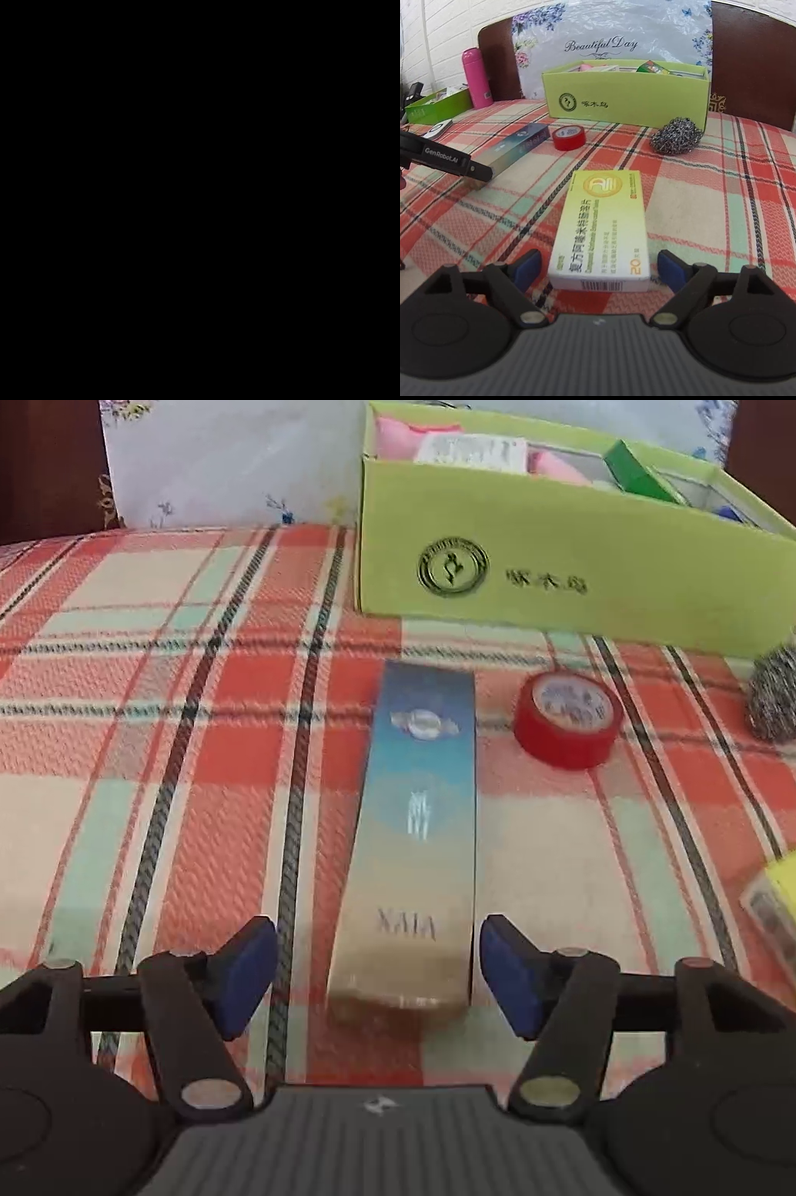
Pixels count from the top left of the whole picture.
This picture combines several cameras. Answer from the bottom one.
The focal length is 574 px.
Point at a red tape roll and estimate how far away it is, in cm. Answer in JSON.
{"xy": [568, 719], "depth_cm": 22.6}
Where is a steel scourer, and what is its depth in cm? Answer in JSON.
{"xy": [784, 694], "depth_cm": 24.6}
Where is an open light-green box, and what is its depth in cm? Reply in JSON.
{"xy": [572, 576], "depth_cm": 27.3}
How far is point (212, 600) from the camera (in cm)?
30.1
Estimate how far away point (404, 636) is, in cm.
28.5
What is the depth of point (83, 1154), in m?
0.045
